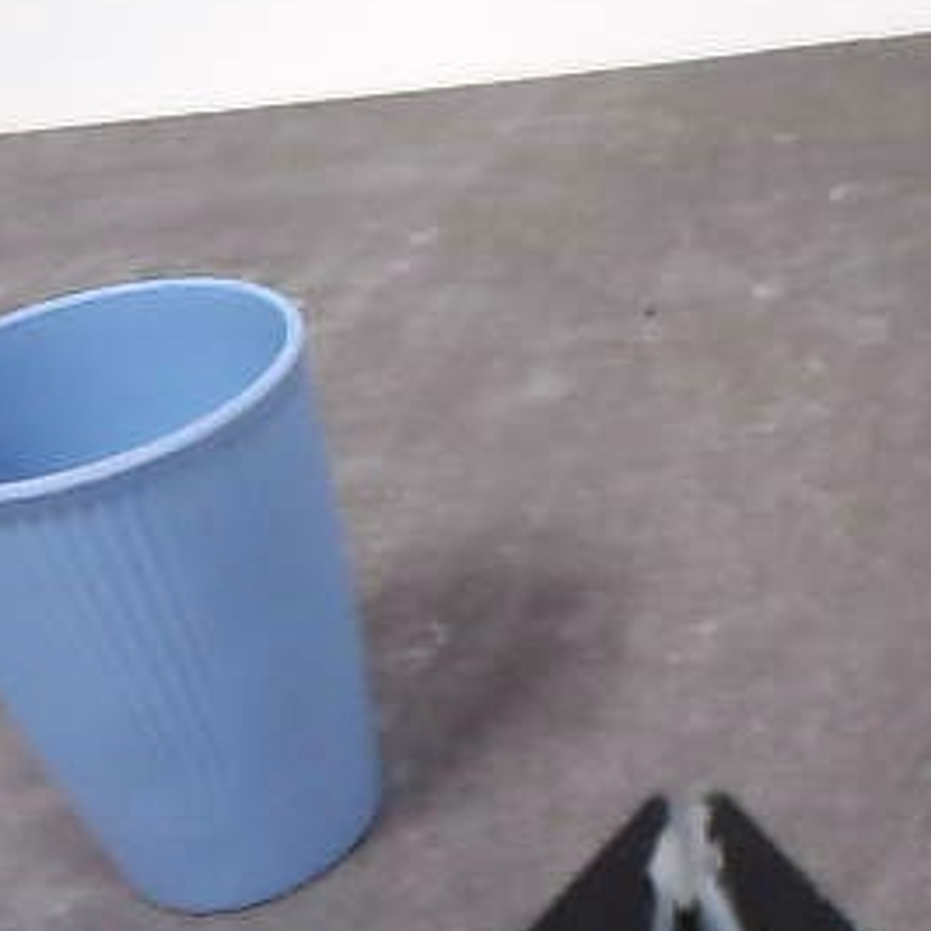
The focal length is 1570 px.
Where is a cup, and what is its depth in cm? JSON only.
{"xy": [145, 582], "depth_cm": 26.4}
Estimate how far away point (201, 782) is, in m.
0.293
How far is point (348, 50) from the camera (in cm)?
77.6
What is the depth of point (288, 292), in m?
0.588
